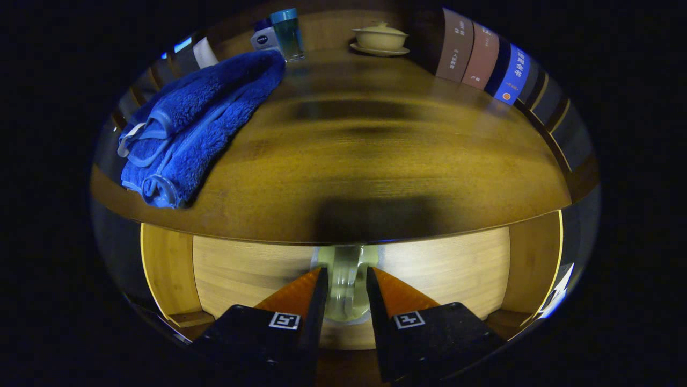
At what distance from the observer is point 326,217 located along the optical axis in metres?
0.080

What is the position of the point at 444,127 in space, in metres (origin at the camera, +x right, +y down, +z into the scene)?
(0.068, -0.058, 0.098)

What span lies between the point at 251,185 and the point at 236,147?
0.042m

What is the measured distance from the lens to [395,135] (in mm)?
96

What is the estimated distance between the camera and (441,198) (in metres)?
0.080

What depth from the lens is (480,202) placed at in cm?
7.8

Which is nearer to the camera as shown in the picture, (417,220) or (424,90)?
(417,220)

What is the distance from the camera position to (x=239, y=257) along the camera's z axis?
193 mm

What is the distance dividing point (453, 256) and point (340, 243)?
0.590 ft

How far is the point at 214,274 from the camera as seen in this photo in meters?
0.185

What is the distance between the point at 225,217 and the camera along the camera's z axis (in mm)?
83

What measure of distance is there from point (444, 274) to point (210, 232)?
0.777 ft

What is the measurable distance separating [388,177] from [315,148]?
4.5 cm

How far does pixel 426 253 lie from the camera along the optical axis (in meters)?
0.183

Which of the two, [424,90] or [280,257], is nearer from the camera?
[424,90]

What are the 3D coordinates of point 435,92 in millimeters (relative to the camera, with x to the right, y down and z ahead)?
(81, -115, 117)

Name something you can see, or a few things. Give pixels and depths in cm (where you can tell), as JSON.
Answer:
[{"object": "teal bottle", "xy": [286, 33]}, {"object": "white tube", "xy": [205, 54]}, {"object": "light wooden drawer panel", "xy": [457, 268], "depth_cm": 17.5}, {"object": "folded blue towel", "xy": [198, 123]}, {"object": "wooden countertop", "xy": [375, 160], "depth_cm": 9.0}, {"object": "saucer", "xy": [380, 52]}]

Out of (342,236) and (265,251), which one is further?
(265,251)
